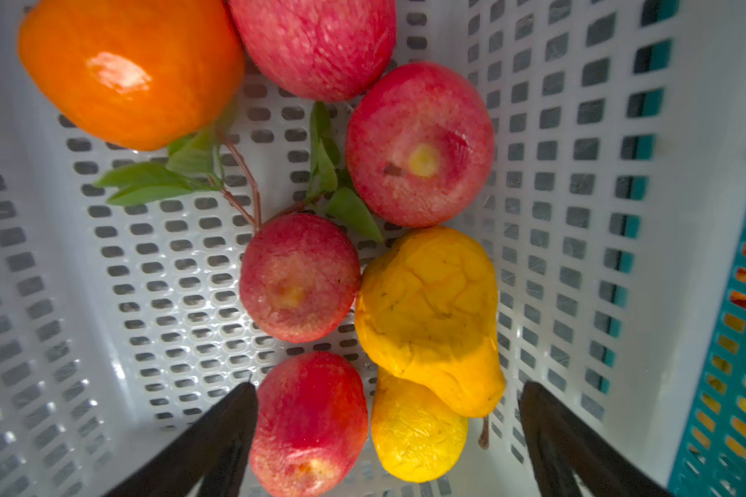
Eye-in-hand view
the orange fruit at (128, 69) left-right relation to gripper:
Left
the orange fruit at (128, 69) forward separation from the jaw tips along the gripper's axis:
2.7cm
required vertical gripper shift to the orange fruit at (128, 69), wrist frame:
Up 9.2cm
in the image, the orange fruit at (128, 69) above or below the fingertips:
Above
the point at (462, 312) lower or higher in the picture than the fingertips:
Higher
